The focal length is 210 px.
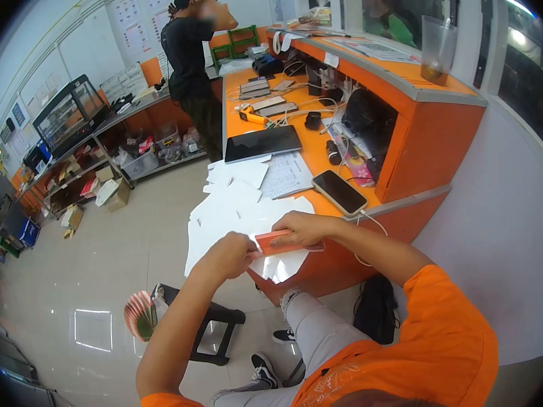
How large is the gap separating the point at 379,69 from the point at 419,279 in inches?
16.45

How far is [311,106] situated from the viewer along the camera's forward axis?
0.826m

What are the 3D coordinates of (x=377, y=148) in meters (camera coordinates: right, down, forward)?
(0.303, -0.158, 0.525)

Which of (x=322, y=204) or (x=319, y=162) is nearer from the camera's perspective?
(x=322, y=204)

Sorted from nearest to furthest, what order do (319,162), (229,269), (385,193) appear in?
(229,269)
(385,193)
(319,162)

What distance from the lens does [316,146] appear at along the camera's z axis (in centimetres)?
65.2

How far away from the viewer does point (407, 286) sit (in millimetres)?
310

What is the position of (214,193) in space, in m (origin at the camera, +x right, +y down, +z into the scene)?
(-0.161, -0.027, 0.573)

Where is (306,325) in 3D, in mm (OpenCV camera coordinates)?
(113, 393, 584)

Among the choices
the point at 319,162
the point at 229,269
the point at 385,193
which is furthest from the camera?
the point at 319,162

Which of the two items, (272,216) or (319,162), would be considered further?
(319,162)

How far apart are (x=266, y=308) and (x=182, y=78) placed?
4.784ft

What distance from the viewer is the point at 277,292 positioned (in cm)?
79.1

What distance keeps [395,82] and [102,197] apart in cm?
235.8

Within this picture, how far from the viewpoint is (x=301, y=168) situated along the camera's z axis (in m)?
0.598

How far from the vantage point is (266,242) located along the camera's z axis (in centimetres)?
43.8

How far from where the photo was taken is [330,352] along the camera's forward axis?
1.569 ft

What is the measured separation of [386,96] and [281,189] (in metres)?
0.353

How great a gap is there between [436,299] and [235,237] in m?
0.362

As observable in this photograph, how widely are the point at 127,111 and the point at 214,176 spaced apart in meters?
1.804

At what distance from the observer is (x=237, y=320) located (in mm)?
1036

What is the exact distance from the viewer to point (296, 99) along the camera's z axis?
883 mm

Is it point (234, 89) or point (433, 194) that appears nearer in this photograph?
point (433, 194)
